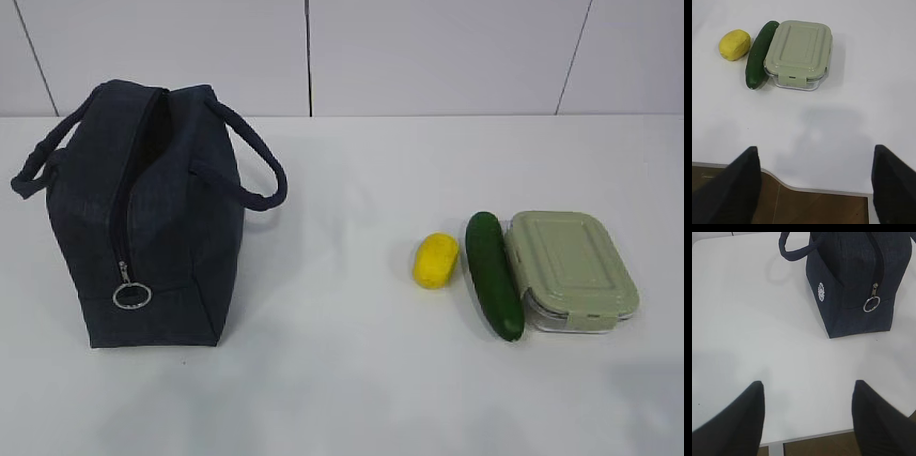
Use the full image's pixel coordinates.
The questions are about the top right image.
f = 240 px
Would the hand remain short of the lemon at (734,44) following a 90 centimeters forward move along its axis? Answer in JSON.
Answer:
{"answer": false}
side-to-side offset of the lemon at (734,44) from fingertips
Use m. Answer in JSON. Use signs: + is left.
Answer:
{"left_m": 0.141}
